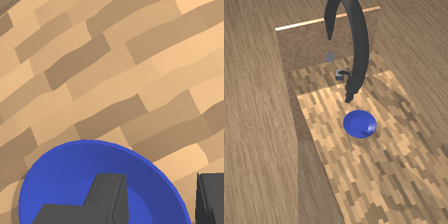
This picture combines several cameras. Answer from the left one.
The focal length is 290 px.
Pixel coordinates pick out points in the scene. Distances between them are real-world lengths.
distance from the spot at pixel (223,68) to the spot at pixel (158,3)?
74 millimetres
What's the range from the camera to the spot at pixel (158,3)?
223 millimetres
How far is the spot at pixel (6,197) from where the picture was taken?
283 millimetres
Estimate depth: the spot at pixel (223,68).
209 millimetres
In this image, is the spot at pixel (0,14) over 700 millimetres away from the camera?
Yep
